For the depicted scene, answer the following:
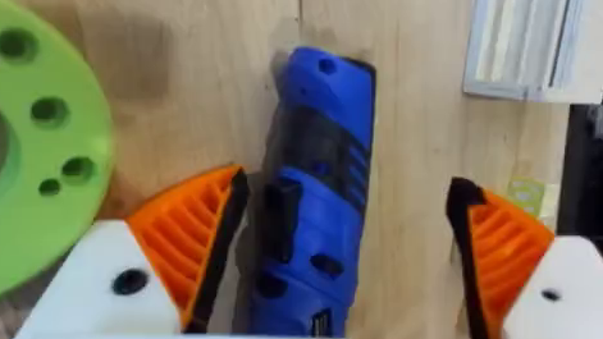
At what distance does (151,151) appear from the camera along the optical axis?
179 millimetres

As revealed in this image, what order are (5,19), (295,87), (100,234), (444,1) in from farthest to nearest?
(444,1) > (295,87) > (100,234) > (5,19)

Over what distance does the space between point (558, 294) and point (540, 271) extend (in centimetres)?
1.0

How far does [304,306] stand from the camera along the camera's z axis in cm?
18.9

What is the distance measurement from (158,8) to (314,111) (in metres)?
0.073

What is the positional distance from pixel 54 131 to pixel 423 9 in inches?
7.81

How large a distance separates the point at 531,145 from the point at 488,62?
13.3 cm

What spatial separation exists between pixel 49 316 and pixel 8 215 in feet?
0.100

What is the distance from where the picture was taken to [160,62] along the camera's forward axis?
173 millimetres

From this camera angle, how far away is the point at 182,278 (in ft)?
0.520

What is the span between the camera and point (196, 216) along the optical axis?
7.04 inches

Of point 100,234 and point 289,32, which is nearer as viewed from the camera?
point 100,234

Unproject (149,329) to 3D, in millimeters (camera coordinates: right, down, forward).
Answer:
(-42, 44, 133)

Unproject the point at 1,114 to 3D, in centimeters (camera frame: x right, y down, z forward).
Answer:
(-7.9, -1.5, 13.0)

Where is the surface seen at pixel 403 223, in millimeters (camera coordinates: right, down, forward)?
(65, 34, 294)

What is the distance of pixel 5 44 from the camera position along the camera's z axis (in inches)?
4.99

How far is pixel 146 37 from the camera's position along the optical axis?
0.168m

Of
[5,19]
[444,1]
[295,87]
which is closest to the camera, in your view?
[5,19]

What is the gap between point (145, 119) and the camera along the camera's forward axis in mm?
175

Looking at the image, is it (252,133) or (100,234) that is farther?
(252,133)

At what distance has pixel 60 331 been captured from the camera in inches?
5.20

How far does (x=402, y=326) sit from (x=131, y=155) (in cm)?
22.8

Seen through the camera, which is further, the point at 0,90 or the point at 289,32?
the point at 289,32
